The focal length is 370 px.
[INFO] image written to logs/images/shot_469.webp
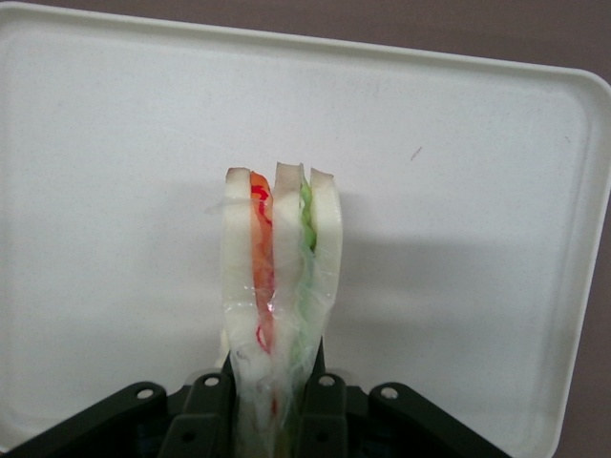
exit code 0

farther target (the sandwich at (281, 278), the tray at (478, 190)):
The tray
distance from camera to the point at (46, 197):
21.9 cm
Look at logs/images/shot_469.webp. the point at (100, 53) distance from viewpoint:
20.9 cm
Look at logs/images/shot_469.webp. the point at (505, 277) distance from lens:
23.5 cm
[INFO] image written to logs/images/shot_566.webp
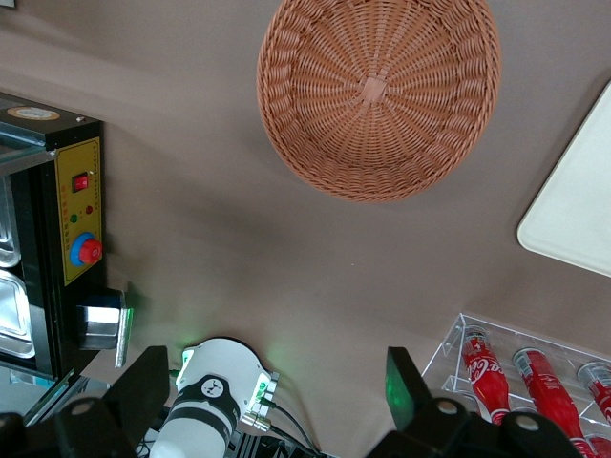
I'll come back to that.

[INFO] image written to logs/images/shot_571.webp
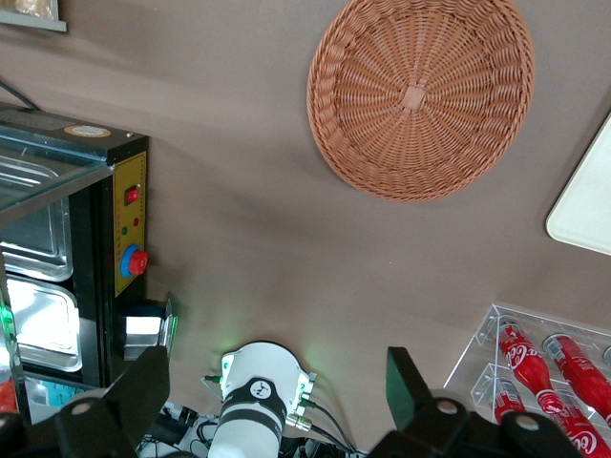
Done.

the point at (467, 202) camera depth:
59.6 cm
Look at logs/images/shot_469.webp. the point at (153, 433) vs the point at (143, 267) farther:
The point at (143, 267)
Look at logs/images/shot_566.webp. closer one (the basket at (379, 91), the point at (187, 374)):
The basket at (379, 91)
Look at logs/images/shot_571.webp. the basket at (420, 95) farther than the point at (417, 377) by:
40.8 cm
